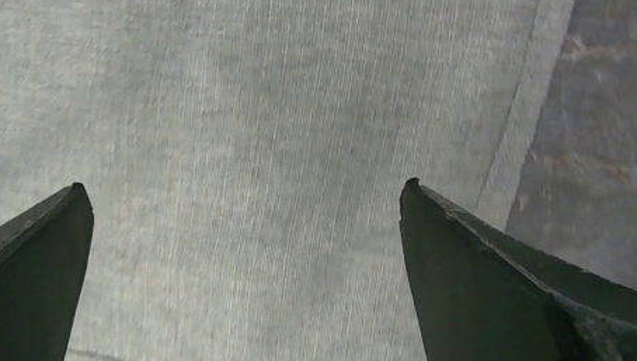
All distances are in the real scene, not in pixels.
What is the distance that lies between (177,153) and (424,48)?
3.60 inches

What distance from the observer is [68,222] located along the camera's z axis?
125mm

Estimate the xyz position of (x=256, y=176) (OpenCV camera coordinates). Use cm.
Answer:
(-2.2, -0.2, 21.2)

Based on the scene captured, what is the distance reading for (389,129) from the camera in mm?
202

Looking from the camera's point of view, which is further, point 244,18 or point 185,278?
point 185,278

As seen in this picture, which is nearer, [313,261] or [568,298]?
[568,298]

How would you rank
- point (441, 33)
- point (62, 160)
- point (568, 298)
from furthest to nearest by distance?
1. point (62, 160)
2. point (441, 33)
3. point (568, 298)

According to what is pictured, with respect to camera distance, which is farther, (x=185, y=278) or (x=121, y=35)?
(x=185, y=278)

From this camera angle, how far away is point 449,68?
19.5 cm

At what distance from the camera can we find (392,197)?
0.685 ft

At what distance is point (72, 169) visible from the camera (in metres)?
0.22

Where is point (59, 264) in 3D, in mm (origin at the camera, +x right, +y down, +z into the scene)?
(-53, 17, 120)

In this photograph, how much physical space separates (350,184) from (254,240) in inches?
1.59

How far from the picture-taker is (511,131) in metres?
0.20

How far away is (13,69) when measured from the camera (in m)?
0.21

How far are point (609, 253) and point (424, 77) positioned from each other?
8.2 cm

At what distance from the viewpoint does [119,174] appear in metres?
0.22

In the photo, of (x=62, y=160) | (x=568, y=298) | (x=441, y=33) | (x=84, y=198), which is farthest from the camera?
(x=62, y=160)

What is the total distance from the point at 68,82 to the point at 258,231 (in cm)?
8.7

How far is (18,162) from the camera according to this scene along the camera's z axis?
0.722ft

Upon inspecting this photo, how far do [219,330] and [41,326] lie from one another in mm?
124

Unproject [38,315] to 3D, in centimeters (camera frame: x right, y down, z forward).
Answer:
(-5.2, 2.5, 10.9)

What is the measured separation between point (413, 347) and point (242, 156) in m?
0.09
